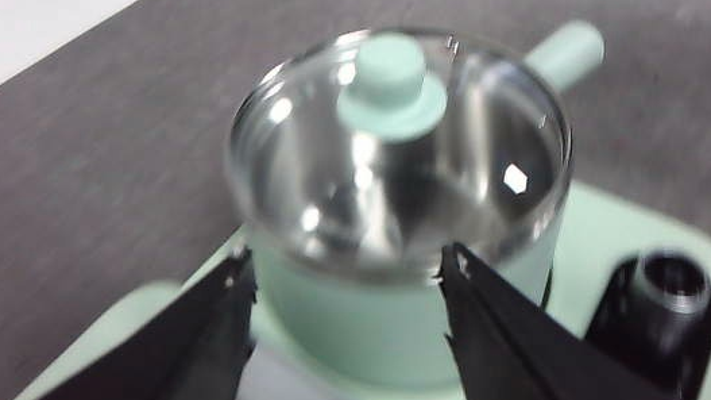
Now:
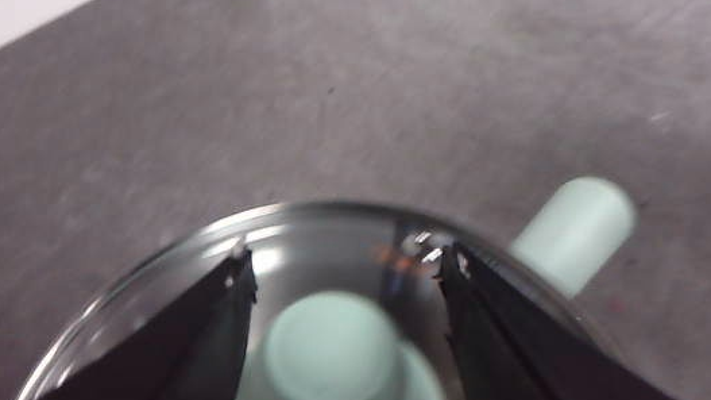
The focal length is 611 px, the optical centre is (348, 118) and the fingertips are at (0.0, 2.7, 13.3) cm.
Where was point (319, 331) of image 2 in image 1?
[385, 52]
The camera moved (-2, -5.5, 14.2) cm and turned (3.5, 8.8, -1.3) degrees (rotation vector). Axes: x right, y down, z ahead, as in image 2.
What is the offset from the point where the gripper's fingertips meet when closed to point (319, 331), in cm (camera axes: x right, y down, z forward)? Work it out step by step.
In image 1: (385, 52)
Lens distortion: small
Corrected for the turn = (385, 52) rotated by (-3.5, -8.8, 1.3) degrees = (292, 89)
Parallax in y = 89 - 331 = -242 px
Pixels from centre = 89 - 118 = -29 px
Depth = (focal length × move down - pixels from centre × move ahead) / parallax = (611 × (-5.5) - (-29) × 14.2) / (-242) = (-3360.5 - (-411.8)) / (-242) = -2948.7 / (-242) = 12.2 cm
Right of the camera = (x - centre x) × depth / focal length = (319 - 348) × 12.2 / 611 = -0.6 cm
Down from the camera = (y - centre y) × depth / focal length = (331 - 118) × 12.2 / 611 = 4.3 cm
From the fingertips = (right, down, depth) - fingertips = (-0.6, 4.3, 12.2) - (0.0, 2.7, 13.3) = (-0.6, 1.6, -1.1) cm
Is that point where the fingertips would close? maybe
